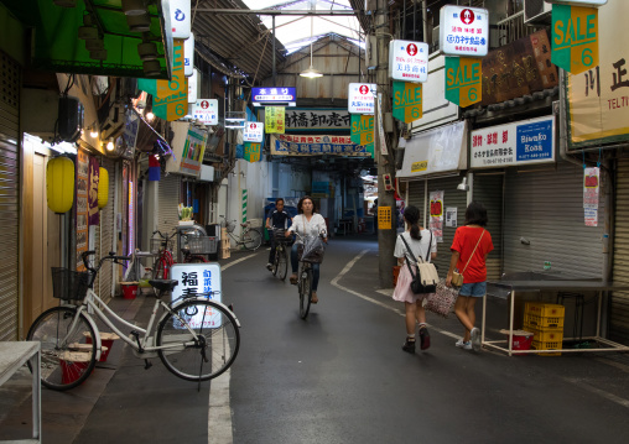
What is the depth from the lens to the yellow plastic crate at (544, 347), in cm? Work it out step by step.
Edge pixels: (531, 346), (562, 347)
Real size parallel to the image plane ~ 39.6 cm
Size in the image = sqrt((562 - 531)**2 + (347 - 346)**2) = 31 px
Focal length ~ 590 px
Depth = focal length * real size / size in the image = 590 * 39.6 / 31 = 753.7 cm
